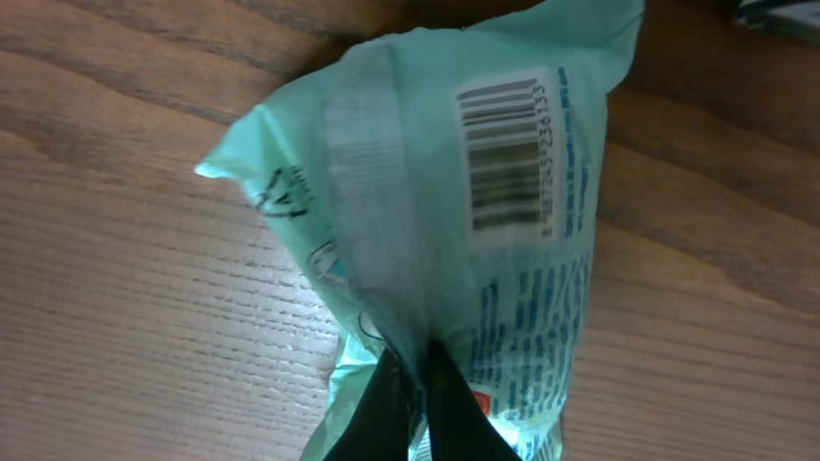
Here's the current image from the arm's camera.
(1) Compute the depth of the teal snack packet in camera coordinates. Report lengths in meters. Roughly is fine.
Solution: 0.07
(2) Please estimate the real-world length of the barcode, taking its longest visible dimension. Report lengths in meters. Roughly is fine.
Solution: 0.03
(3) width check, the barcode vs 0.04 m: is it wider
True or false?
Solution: false
